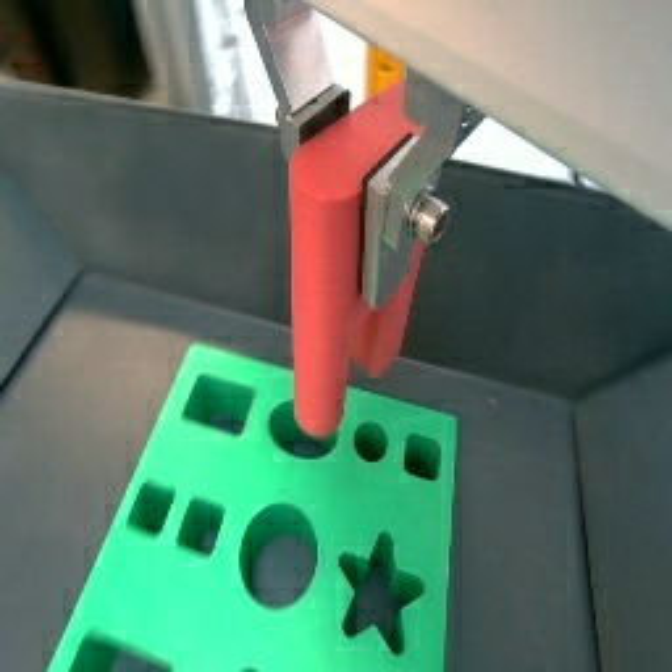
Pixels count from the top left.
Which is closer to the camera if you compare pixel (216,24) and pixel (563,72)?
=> pixel (563,72)
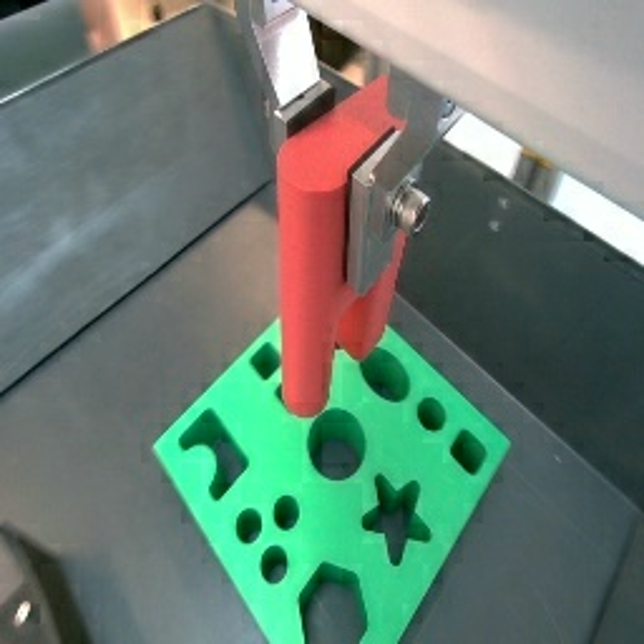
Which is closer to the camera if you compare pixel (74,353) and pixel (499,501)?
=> pixel (499,501)
